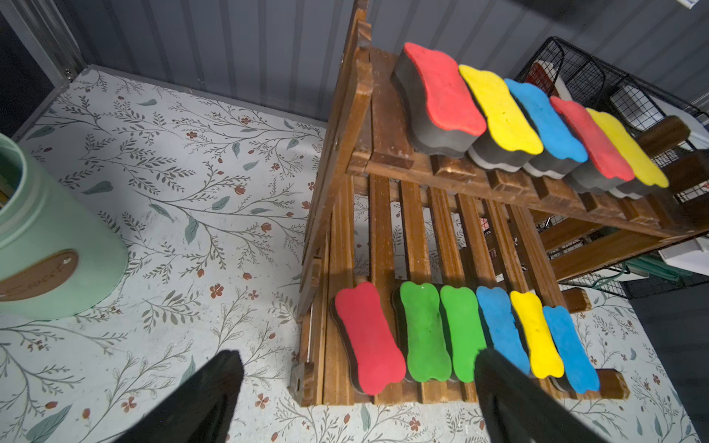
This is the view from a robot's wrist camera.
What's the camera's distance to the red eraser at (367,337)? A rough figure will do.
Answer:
18 cm
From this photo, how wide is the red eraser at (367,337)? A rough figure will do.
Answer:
4 cm
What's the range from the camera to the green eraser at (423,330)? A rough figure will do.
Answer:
20 cm
